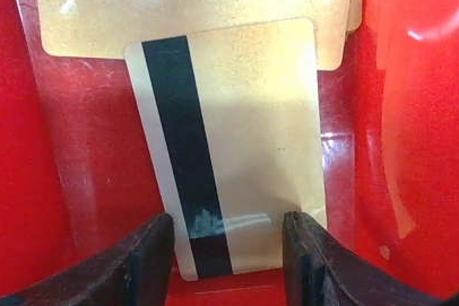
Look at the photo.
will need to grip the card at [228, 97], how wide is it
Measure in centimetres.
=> 5.3 cm
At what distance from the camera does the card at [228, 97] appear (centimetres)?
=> 13.2 cm
